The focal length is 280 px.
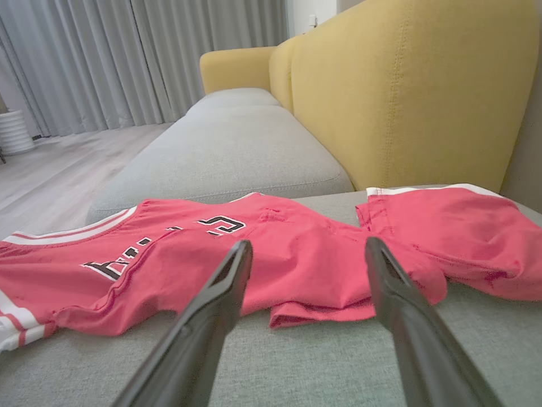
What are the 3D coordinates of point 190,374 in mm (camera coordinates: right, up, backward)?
(-18, -39, -63)

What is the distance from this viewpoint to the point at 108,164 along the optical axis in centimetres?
215.1

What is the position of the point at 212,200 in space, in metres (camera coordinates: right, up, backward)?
(-0.114, 0.005, -0.565)

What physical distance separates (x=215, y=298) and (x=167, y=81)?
150.30 inches

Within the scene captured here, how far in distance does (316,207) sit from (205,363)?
0.315 meters

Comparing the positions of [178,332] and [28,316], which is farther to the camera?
[28,316]

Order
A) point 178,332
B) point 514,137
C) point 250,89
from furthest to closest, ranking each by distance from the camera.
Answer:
point 250,89
point 514,137
point 178,332

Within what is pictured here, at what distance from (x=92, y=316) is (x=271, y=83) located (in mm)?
2534

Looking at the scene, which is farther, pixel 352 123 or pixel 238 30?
pixel 238 30

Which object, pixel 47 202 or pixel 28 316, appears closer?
pixel 28 316

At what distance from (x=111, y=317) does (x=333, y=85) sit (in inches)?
28.31

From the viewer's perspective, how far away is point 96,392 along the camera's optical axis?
6.70 inches

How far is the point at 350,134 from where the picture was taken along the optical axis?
2.065 feet

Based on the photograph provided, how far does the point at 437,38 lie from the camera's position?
426mm

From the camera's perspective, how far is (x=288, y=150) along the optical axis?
2.279 feet

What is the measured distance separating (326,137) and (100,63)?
3.428m

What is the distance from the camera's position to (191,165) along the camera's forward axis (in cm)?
65.0

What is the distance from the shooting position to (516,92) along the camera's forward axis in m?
0.459

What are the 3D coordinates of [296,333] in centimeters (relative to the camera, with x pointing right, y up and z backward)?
(1.8, -9.2, -18.9)

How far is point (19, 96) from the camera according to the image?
128.45 inches

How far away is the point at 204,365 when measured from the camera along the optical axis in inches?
2.64

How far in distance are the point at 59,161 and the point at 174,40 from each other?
1.798 meters

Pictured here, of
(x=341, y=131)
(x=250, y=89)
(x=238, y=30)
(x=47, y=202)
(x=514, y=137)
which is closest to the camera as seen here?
(x=514, y=137)
